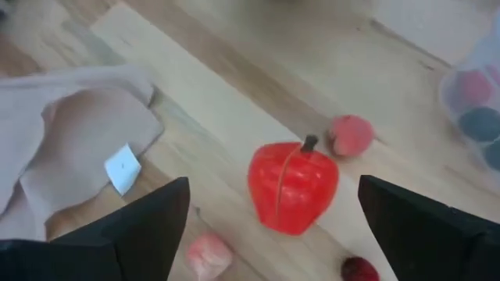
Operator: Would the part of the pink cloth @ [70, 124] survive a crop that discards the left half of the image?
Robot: No
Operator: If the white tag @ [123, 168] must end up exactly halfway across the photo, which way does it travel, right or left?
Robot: Right
